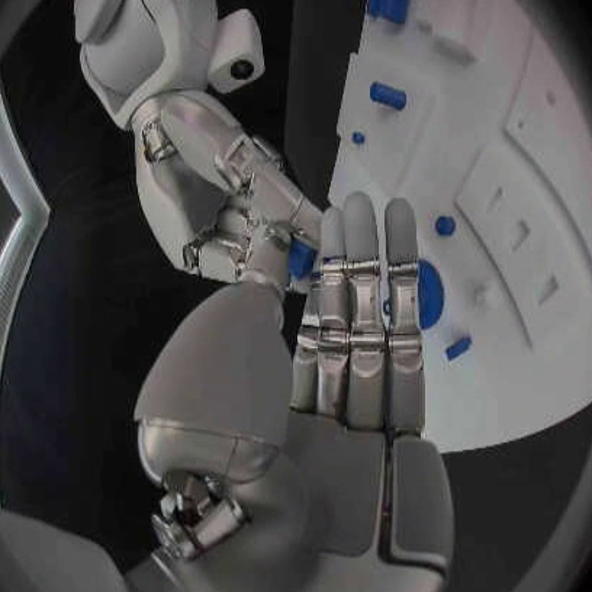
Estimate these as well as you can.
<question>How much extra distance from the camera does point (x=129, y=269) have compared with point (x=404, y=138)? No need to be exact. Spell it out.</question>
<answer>Fifty-three centimetres</answer>
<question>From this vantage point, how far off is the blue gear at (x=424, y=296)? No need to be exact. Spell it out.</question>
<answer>Seventeen centimetres</answer>
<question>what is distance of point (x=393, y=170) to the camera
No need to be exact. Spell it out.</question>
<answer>Nineteen centimetres</answer>
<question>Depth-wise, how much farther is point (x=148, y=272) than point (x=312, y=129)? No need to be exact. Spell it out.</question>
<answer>Thirty-four centimetres</answer>
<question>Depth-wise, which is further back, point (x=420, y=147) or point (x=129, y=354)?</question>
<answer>Point (x=129, y=354)</answer>
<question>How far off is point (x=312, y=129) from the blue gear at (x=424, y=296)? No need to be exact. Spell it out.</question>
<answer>Thirty-five centimetres</answer>
